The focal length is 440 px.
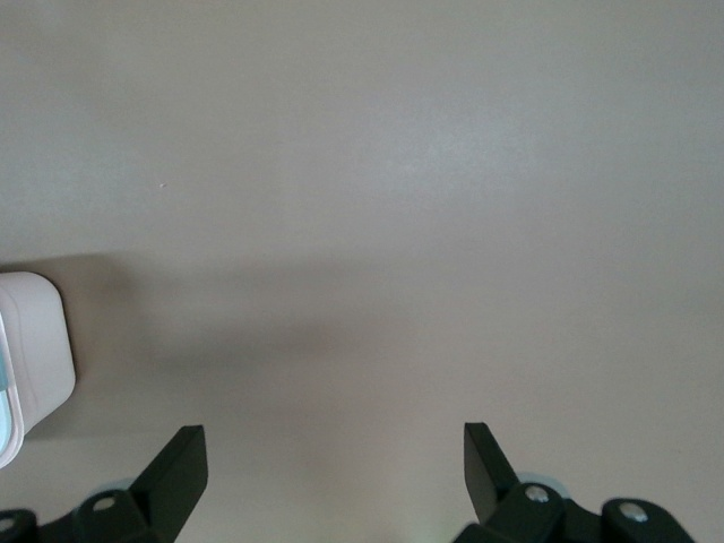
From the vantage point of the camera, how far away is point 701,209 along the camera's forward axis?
0.561 metres

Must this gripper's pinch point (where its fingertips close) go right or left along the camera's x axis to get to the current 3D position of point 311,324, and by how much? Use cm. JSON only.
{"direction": "left", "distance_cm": 6.2}

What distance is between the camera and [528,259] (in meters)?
0.577

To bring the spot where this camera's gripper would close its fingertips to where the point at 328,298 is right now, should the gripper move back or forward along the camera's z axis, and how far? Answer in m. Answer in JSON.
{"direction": "forward", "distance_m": 0.429}

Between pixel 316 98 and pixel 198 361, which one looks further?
pixel 198 361

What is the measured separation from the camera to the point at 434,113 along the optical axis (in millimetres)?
550

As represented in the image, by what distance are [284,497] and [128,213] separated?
461 millimetres

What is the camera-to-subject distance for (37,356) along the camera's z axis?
0.527 metres

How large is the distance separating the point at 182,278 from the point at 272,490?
336 millimetres

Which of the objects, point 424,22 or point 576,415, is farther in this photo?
point 576,415

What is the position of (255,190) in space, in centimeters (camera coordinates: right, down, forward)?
(-14.3, -10.8, 57.2)

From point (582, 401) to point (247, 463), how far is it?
48.7 cm

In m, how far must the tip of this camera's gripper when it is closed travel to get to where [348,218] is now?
0.431

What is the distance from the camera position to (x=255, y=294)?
1.951 feet

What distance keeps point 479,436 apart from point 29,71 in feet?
2.284

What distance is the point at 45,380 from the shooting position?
539 millimetres

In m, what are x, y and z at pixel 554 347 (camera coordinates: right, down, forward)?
(0.260, 0.102, 0.597)

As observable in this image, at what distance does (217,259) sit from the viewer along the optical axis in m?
0.588

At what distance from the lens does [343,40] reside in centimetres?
53.8

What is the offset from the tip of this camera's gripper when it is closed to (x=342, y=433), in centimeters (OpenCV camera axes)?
(-2.1, 17.0, 46.2)

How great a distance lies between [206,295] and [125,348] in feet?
0.475

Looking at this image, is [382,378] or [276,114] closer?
[276,114]

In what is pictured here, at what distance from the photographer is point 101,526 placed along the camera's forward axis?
0.097 metres

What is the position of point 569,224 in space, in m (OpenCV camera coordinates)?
(0.267, -0.064, 0.568)

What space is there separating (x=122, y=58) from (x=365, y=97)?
0.312m
